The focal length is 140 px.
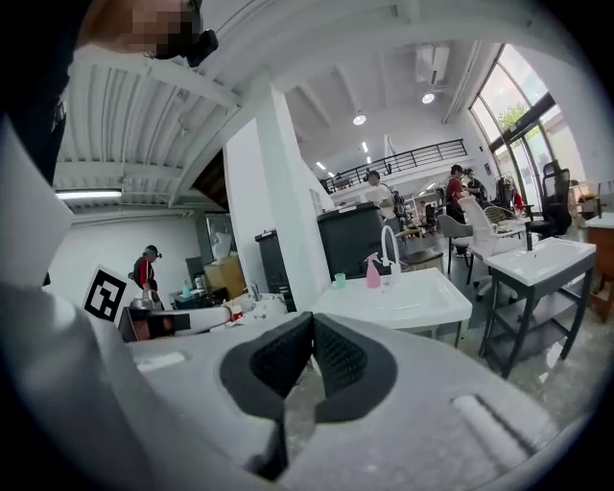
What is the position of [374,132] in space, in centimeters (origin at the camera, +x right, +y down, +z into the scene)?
(273.9, -462.8, 489.9)

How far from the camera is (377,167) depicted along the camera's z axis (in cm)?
557.9

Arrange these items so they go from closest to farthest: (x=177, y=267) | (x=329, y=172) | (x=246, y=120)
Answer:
(x=246, y=120), (x=177, y=267), (x=329, y=172)

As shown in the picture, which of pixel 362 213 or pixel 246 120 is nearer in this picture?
pixel 362 213

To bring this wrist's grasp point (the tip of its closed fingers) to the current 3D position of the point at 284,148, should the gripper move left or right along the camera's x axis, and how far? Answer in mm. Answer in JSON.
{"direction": "left", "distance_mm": 164}

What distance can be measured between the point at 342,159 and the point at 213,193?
5.60 meters

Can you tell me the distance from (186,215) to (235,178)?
113.38 inches

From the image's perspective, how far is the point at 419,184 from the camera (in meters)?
5.00

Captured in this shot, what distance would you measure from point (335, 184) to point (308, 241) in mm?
6173

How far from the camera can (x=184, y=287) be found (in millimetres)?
1251

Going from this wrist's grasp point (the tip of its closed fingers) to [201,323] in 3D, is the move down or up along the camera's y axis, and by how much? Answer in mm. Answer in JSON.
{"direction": "down", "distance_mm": 46}

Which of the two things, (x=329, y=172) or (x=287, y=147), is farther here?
(x=329, y=172)

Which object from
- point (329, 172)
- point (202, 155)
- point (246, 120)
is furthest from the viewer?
point (329, 172)

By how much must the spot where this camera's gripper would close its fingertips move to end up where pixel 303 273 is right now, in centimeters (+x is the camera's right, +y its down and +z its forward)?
(-2.9, 14.9, 83.6)

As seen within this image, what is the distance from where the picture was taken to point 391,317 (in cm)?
49.7

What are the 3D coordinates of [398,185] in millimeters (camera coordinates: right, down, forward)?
(3706, -2395, 5225)

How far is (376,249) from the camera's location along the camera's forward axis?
106.0cm

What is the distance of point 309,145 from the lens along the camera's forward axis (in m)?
5.70

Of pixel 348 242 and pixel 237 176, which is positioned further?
pixel 237 176

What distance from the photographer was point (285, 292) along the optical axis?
146.1 cm

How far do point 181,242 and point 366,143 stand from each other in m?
7.53

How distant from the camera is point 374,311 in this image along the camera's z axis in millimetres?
589

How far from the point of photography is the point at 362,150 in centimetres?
551.8

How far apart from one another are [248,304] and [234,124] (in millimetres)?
1926

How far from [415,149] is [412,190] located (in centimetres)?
178.4

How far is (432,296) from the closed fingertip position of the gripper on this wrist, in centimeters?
72.2

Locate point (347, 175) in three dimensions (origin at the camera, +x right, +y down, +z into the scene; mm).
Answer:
(1749, -3052, 6106)
